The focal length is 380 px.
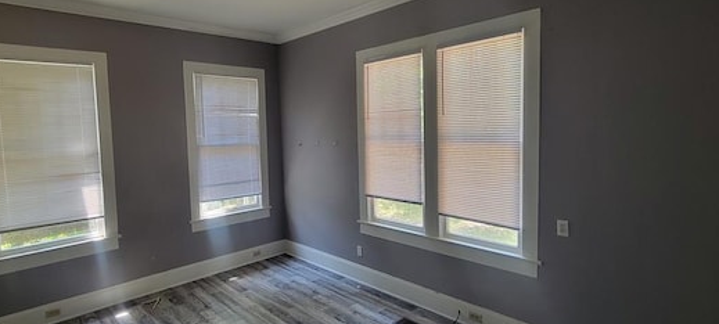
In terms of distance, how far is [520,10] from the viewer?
8.63 ft

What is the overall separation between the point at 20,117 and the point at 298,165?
2.60 m

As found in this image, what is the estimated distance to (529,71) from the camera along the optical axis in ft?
8.56

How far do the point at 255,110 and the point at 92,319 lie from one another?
257 centimetres

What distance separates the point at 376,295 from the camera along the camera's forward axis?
11.9ft

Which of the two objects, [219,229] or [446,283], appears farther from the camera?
[219,229]

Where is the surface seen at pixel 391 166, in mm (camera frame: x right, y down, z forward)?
(278, 43, 3511)

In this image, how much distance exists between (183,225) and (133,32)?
1.94 meters

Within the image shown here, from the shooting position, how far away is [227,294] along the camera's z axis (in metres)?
3.61

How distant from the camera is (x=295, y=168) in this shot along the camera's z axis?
4508 millimetres

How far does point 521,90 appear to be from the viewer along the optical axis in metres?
2.67

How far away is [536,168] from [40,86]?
383 cm

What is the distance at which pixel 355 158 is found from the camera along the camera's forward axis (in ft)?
12.5

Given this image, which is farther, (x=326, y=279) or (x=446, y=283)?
(x=326, y=279)

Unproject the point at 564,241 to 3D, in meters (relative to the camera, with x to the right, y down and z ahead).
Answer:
(1.31, 0.51, 2.59)

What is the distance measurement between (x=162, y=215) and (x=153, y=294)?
77 centimetres

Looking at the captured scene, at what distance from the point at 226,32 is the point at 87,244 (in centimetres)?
249

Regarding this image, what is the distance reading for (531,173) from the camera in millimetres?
2671

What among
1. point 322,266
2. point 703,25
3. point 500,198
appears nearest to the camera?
point 703,25

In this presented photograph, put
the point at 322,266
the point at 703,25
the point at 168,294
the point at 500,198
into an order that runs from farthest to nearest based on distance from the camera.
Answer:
the point at 322,266 → the point at 168,294 → the point at 500,198 → the point at 703,25

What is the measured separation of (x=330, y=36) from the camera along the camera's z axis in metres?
3.91

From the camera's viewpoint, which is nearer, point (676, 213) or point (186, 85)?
point (676, 213)

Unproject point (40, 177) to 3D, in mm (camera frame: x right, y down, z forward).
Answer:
(-2631, 132, 2929)
